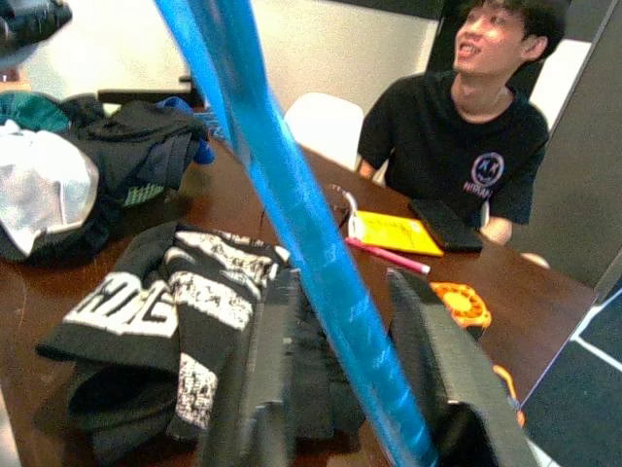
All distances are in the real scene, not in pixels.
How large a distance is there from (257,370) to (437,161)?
37.31 inches

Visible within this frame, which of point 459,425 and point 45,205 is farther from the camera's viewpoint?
point 45,205

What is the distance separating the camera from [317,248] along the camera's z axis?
0.07 metres

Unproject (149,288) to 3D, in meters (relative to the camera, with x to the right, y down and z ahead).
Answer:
(-0.150, 0.056, 0.366)

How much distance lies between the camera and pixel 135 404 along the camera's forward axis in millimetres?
293

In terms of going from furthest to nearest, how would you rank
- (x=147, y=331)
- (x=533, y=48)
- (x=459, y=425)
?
(x=533, y=48) > (x=147, y=331) > (x=459, y=425)

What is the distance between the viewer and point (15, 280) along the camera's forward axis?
454 millimetres

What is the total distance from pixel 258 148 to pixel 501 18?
851 mm

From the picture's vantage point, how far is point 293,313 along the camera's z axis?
0.08 meters

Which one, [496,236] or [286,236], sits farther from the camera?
[496,236]

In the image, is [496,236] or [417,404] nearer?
[417,404]

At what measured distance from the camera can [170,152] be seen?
56.3 centimetres

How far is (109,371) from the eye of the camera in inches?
11.83

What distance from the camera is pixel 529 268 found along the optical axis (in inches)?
26.01

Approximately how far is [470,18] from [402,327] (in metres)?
0.85

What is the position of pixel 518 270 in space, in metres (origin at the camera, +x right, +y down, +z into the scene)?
(0.344, 0.070, 0.646)

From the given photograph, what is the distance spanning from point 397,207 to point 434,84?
0.33 meters

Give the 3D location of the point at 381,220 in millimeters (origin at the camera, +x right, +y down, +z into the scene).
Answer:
(132, -15, 729)

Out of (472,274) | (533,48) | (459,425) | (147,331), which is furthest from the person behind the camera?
(533,48)

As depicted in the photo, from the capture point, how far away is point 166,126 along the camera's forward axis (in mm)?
598

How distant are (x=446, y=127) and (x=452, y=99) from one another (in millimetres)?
62

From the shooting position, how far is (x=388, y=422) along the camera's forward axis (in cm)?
7.6

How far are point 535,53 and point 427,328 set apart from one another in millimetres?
885
